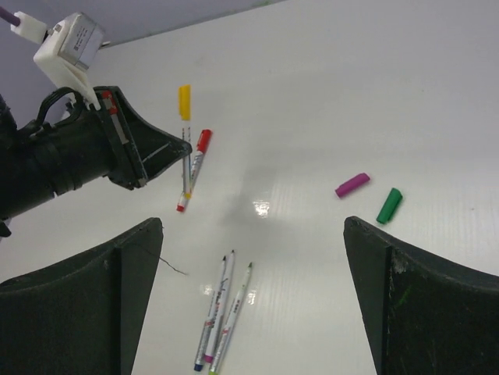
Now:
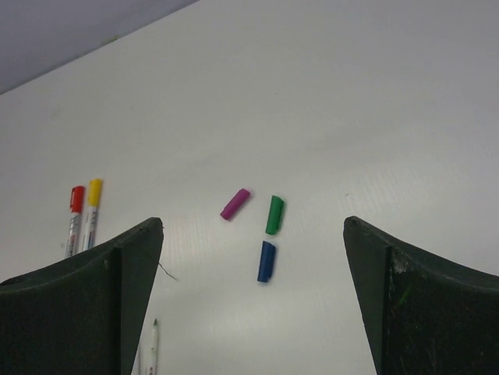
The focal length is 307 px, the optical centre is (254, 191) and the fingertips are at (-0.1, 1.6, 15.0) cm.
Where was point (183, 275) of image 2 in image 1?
[286, 233]
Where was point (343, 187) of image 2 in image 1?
[470, 201]
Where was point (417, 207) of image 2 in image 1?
out of view
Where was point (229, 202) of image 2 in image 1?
[346, 182]
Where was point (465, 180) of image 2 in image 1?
out of view
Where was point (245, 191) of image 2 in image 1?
[365, 175]
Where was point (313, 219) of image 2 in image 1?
[428, 221]
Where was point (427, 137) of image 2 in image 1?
out of view
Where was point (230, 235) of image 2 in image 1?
[339, 212]
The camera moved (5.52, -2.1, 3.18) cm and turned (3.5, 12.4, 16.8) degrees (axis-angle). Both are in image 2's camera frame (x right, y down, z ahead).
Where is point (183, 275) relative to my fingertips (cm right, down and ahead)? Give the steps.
Match in image 1: (286, 233)
Lens distortion: small
Without the rotation = (286, 233) rotated by (-3.5, -12.4, -16.8) degrees = (234, 250)
Parallax in x = 234 - 183 = 51 px
Pixels from centre = 234 - 254 = -20 px
Depth = (focal length × move right - pixels from centre × move ahead) / parallax = (307 × 5.52 - (-20) × 3.18) / 51 = (1694.64 - (-63.6)) / 51 = 1758.24 / 51 = 34.5 cm
Right of the camera = (x - centre x) × depth / focal length = (183 - 254) × 34.5 / 307 = -8.0 cm
Down from the camera = (y - centre y) × depth / focal length = (275 - 191) × 34.5 / 307 = 9.4 cm
Offset = (right, down, depth) - fingertips = (-8.0, 9.4, 34.5) - (-0.1, 1.6, 15.0) = (-7.9, 7.8, 19.5) cm
If I closed now, would that point be between the fingertips? no
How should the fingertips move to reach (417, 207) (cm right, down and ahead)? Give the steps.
Match in image 1: out of view, so can't triangulate
Estimated depth ≈ 29.3 cm
Right of the camera = (x - centre x) × depth / focal length = (417 - 254) × 29.3 / 307 = 15.6 cm
Down from the camera = (y - centre y) × depth / focal length = (207 - 191) × 29.3 / 307 = 1.5 cm
Offset = (right, down, depth) - fingertips = (15.6, 1.5, 29.3) - (-0.1, 1.6, 15.0) = (15.7, -0.1, 14.3) cm
If I closed now, would that point be between the fingertips? no
